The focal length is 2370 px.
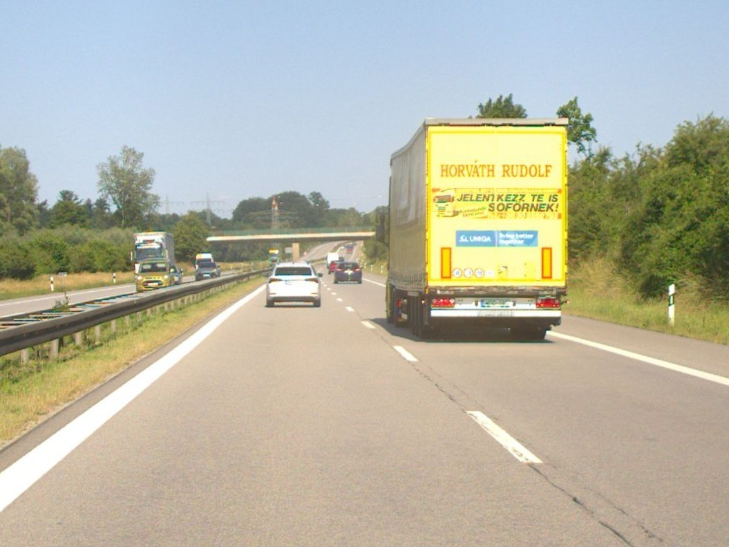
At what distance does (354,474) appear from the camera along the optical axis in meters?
16.4

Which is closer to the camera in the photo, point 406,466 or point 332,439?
point 406,466

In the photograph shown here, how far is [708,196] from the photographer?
76.6 metres

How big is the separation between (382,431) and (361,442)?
50.8 inches

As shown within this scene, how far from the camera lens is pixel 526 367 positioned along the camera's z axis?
1253 inches

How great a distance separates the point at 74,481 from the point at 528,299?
26.7 metres

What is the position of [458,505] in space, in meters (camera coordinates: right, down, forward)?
(0.57, 1.40, 14.42)

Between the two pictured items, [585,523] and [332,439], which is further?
[332,439]

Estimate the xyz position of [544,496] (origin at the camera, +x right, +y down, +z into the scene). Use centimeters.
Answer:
(113, 140, 1495)

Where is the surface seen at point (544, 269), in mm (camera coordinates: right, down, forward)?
(3159, -70, 41685)

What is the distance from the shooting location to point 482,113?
4169 centimetres

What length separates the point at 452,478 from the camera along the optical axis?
52.9 feet

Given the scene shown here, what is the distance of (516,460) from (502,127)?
24804 millimetres

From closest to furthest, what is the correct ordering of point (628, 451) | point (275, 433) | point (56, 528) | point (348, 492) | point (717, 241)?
point (56, 528), point (348, 492), point (628, 451), point (275, 433), point (717, 241)

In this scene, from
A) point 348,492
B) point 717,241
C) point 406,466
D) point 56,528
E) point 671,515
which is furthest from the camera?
point 717,241

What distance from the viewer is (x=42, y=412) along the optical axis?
22.2m

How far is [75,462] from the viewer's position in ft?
56.1

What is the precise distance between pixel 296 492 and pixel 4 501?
1918 millimetres

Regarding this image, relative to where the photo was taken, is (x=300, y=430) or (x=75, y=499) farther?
(x=300, y=430)

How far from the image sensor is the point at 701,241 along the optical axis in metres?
70.9

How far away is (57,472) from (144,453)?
162 centimetres

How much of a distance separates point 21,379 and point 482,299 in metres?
16.1

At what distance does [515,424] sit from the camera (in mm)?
21339
